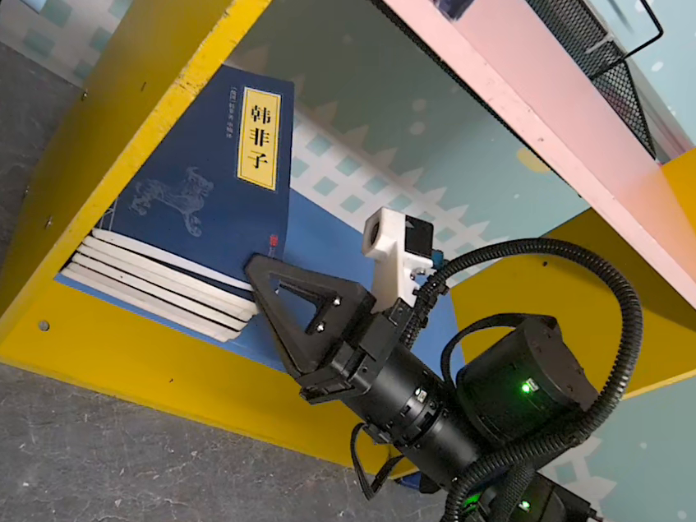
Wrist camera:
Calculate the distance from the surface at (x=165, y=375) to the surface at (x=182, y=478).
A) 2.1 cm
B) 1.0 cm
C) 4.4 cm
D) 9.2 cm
D
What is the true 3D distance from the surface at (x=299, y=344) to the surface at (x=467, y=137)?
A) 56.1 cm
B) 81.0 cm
A
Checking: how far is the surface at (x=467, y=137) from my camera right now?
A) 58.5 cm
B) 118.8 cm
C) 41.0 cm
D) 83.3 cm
D
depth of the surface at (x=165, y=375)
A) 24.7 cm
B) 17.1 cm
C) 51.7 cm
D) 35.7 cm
C
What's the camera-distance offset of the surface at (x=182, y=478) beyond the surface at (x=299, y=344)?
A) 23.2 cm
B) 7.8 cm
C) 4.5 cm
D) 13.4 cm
D
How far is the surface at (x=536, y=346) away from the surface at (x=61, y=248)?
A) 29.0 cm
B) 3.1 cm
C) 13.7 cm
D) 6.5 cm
A
